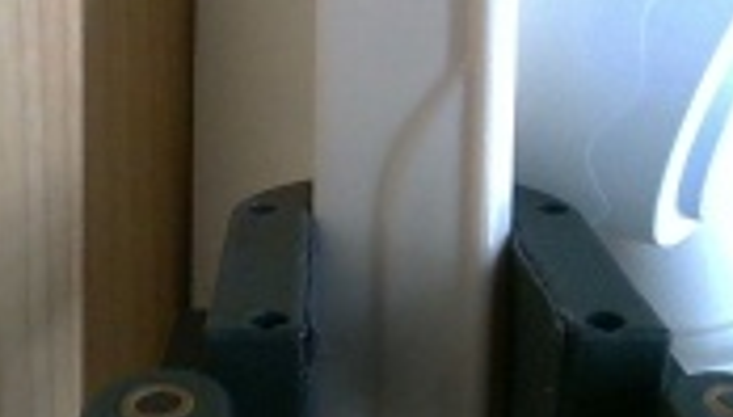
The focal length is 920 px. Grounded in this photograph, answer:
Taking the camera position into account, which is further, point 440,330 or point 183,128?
point 183,128

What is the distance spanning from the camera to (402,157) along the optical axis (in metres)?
0.085

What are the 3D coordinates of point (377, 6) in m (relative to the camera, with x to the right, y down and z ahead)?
(0.001, -0.018, 0.083)

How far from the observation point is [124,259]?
0.415ft

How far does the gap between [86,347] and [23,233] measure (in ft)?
0.068

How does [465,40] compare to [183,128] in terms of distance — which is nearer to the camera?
[465,40]

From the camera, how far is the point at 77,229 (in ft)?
0.380

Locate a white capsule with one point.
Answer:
(680, 115)

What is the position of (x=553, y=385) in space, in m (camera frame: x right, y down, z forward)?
(0.015, 0.014, 0.075)

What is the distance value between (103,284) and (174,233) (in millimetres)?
14

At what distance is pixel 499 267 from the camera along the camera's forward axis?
86 millimetres

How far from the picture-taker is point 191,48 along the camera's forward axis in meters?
0.134

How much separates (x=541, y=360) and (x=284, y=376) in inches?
0.87

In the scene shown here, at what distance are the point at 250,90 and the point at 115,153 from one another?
0.022 metres

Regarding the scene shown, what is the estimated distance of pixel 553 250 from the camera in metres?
0.085

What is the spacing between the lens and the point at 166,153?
12.5 cm

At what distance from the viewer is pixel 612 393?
0.073m
